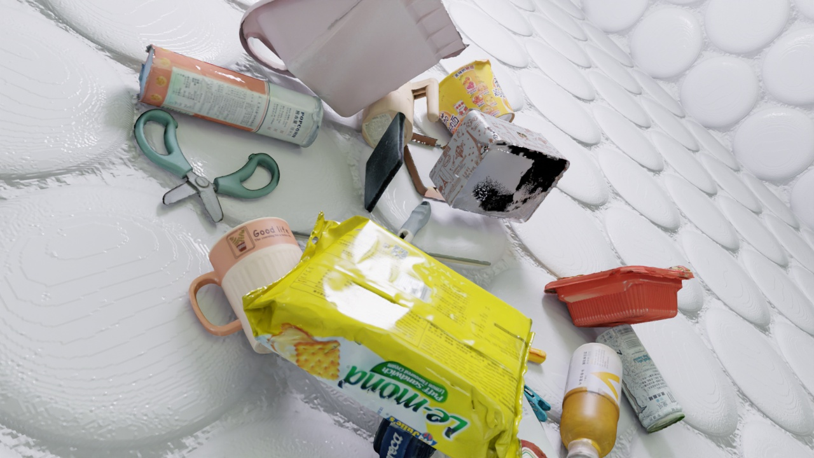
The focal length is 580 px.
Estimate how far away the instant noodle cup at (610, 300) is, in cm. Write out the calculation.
Opposite edges: (545, 293), (693, 274)
Physical size parallel to the image plane: about 22.3 cm
Apparent size = sqrt((693 - 545)^2 + (293 - 274)^2) = 149 px
Depth = focal length * physical size / apparent size = 580 * 22.3 / 149 = 86.8 cm
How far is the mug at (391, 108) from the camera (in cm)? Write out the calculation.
Opposite edges: (362, 135), (438, 88)
Physical size parallel to the image plane: about 14.0 cm
Apparent size = sqrt((438 - 362)^2 + (135 - 88)^2) = 89 px
Depth = focal length * physical size / apparent size = 580 * 14.0 / 89 = 91.2 cm
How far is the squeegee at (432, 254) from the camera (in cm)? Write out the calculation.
Opposite edges: (292, 233), (489, 264)
Physical size parallel to the image plane: about 25.5 cm
Apparent size = sqrt((489 - 292)^2 + (264 - 233)^2) = 199 px
Depth = focal length * physical size / apparent size = 580 * 25.5 / 199 = 74.3 cm
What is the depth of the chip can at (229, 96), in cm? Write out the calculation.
Opposite edges: (140, 71), (319, 129)
Physical size parallel to the image plane: about 23.4 cm
Apparent size = sqrt((319 - 140)^2 + (129 - 71)^2) = 188 px
Depth = focal length * physical size / apparent size = 580 * 23.4 / 188 = 72.2 cm
